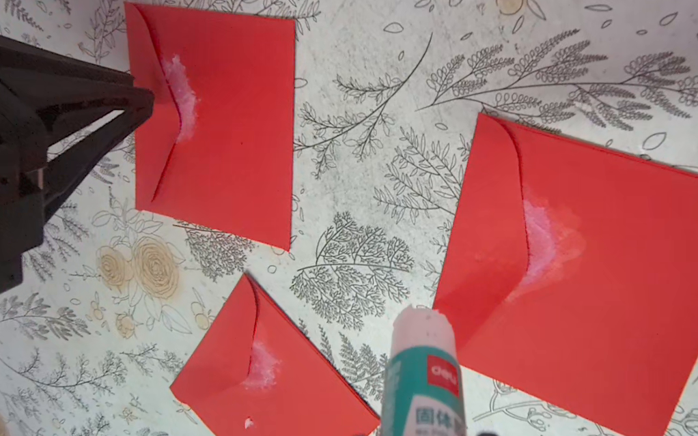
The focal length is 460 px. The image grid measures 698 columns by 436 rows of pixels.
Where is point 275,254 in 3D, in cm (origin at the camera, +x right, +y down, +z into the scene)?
(-3.8, 1.8, 26.1)

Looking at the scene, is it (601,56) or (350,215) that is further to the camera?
(350,215)

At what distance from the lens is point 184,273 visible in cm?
29.9

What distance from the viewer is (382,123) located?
0.210 meters

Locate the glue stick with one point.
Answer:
[427,379]

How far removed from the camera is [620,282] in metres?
0.172

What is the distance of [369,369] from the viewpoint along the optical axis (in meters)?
0.248

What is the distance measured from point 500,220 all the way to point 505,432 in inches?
3.91

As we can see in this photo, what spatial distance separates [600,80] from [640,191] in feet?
0.140

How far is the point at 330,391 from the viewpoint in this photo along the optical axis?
265 mm

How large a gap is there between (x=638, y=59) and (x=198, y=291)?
260 millimetres

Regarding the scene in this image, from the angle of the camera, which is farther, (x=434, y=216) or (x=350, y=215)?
(x=350, y=215)

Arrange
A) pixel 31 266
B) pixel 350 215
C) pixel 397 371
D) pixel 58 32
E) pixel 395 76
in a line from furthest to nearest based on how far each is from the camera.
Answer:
pixel 31 266 → pixel 58 32 → pixel 350 215 → pixel 395 76 → pixel 397 371

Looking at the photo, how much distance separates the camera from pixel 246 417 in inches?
11.92

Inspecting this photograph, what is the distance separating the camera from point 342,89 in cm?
21.6

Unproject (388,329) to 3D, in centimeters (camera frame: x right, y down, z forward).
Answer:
(2.2, 5.3, 23.6)

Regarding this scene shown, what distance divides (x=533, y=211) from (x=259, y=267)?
15.5 centimetres

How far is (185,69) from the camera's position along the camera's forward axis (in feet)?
0.846
